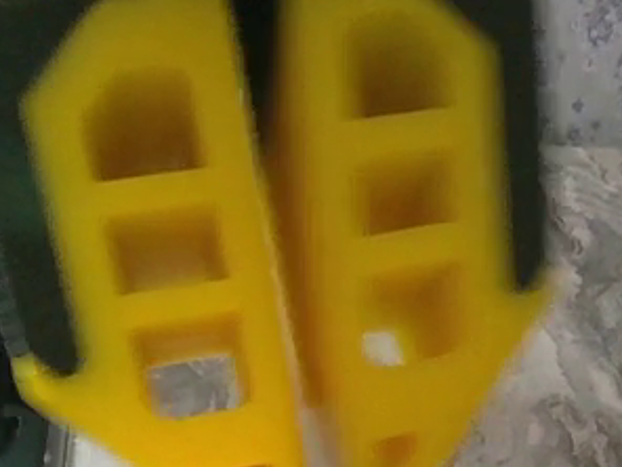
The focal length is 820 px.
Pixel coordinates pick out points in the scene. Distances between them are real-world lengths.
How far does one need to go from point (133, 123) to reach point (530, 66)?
4.0 cm

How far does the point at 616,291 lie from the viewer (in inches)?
22.16

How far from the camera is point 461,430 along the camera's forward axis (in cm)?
8.7

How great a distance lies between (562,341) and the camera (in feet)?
1.689

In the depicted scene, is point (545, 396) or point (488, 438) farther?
point (545, 396)

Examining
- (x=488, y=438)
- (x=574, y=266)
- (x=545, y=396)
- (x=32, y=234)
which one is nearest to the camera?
(x=32, y=234)

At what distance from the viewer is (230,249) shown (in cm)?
8.0

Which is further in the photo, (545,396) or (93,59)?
(545,396)

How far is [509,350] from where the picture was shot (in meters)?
0.087

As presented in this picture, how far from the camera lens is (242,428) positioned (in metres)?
0.081

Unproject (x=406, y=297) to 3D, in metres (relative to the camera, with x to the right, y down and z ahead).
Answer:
(0.010, 0.007, 0.089)

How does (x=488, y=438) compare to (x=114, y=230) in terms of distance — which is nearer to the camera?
(x=114, y=230)

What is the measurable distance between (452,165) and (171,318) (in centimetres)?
3.2

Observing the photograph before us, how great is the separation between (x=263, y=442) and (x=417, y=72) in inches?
1.61

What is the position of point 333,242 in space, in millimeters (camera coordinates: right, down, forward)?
(2, 1, 82)

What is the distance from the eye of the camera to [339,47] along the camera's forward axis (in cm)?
8.1

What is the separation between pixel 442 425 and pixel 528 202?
2.5 cm

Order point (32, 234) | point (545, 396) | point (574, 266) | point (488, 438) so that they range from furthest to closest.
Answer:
point (574, 266), point (545, 396), point (488, 438), point (32, 234)

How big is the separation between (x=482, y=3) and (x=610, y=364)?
0.461m

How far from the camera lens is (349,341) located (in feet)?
0.272

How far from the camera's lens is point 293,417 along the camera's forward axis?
0.270 ft

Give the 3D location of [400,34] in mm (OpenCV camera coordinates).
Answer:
(9, -19, 83)
